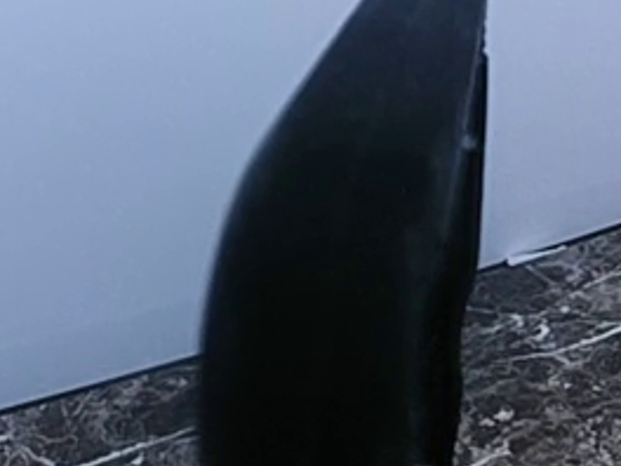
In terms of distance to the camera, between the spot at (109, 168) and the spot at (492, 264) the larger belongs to the spot at (492, 264).
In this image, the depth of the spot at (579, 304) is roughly 0.65 meters.
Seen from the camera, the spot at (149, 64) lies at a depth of 0.56 meters.
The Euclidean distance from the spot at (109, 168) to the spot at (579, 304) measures 0.39 meters.
